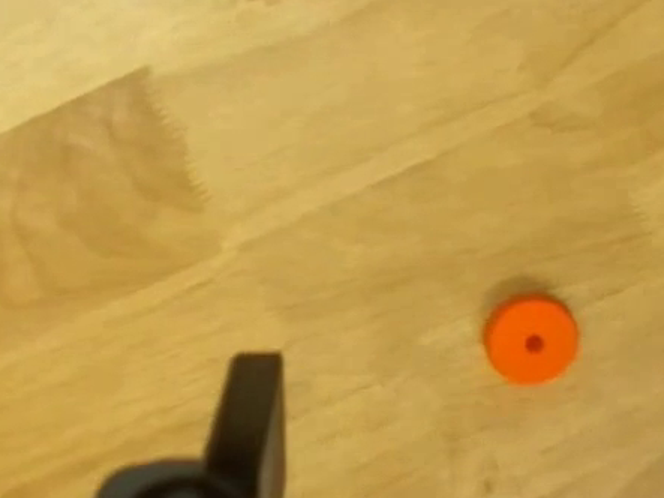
**is the orange disc over 60 mm wide**
No

**Quick one: depth of the orange disc in mm? Number only.**
438

